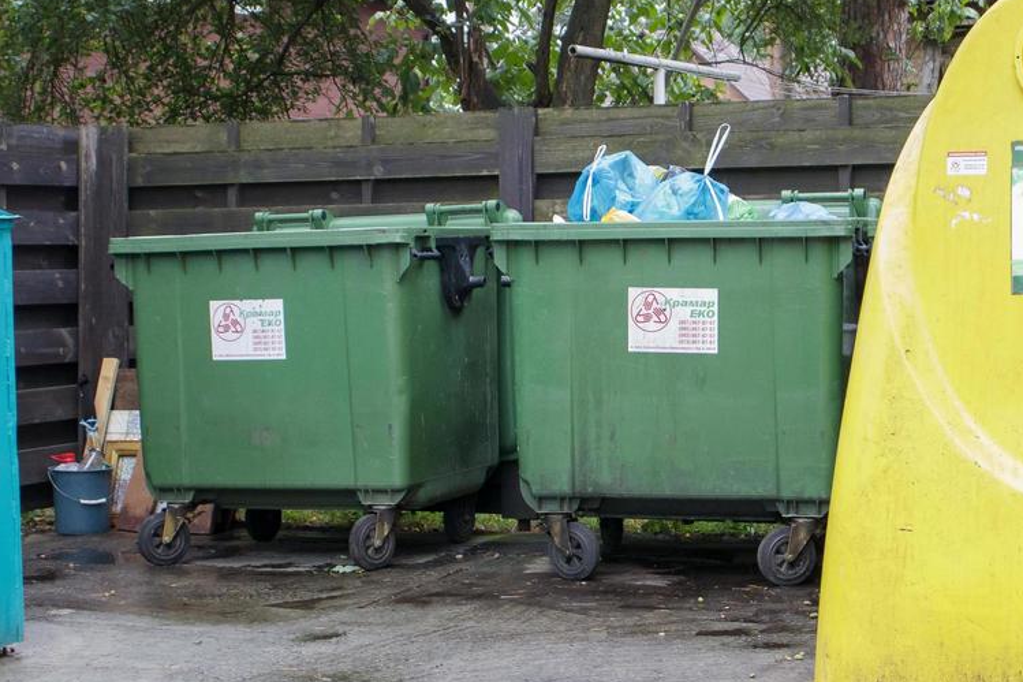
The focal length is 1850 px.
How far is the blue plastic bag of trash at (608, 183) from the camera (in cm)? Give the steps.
Endpoints: (629, 151), (585, 222)
True span ≈ 33.5 cm
Apparent span = sqrt((629 - 585)^2 + (222 - 151)^2) = 84 px
Distance = focal length * true span / apparent span = 1850 * 33.5 / 84 = 737.8 cm
